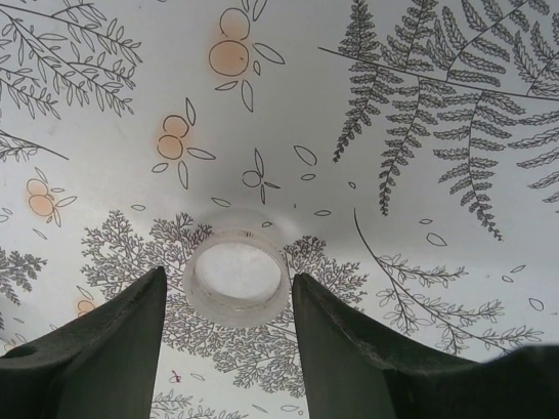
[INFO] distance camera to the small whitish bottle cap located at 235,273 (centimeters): 16.7
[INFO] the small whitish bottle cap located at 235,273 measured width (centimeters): 4.5
